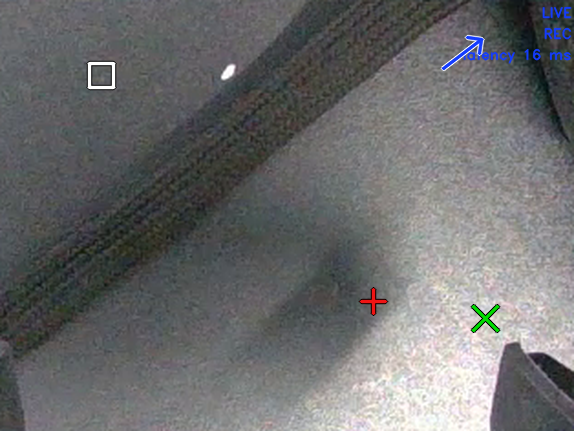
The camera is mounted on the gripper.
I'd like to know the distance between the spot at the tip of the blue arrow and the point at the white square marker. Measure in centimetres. 6
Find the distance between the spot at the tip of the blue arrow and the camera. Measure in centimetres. 12
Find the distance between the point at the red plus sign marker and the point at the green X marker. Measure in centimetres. 2
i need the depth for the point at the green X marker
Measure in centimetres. 13
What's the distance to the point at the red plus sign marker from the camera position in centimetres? 12
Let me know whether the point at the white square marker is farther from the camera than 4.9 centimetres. yes
